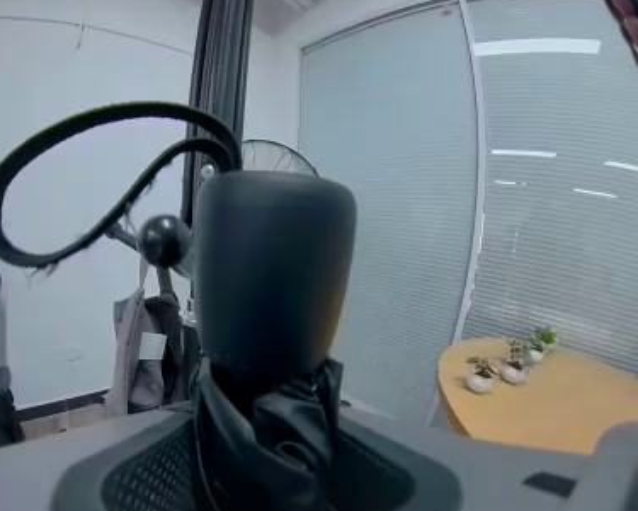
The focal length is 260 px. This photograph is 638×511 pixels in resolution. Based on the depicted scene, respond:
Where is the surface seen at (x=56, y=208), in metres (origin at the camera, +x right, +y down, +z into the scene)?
(-1.203, -0.271, 0.815)

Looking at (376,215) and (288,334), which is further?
(376,215)

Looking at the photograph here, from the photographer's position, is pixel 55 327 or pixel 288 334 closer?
pixel 288 334

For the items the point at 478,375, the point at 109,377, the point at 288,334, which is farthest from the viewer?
the point at 109,377

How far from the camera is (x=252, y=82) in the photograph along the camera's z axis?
1.550 m

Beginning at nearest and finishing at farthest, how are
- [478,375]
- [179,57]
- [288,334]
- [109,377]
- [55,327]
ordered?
1. [288,334]
2. [478,375]
3. [55,327]
4. [109,377]
5. [179,57]

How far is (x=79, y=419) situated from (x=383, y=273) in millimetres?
1919

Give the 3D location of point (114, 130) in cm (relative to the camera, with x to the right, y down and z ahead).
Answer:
(-100.4, -69.5, 100.4)

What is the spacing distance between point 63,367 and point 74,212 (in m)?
0.851

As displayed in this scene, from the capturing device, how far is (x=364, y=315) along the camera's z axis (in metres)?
1.482

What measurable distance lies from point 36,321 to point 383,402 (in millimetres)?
1985

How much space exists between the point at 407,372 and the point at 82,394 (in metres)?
1.878

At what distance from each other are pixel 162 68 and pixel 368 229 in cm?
151.1

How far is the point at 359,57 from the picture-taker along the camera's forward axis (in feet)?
4.594

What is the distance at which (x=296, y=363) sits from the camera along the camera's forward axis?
0.086 m

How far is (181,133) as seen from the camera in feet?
4.301

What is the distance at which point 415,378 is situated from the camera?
4.288 feet

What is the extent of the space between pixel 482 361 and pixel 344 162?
125.8cm

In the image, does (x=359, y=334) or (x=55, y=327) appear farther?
(x=359, y=334)

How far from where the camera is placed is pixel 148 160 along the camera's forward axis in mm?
1175

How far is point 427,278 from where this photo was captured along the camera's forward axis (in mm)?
1276

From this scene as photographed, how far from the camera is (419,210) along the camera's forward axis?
129.1 centimetres

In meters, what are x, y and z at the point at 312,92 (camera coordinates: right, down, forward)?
(-0.006, -1.083, 1.605)
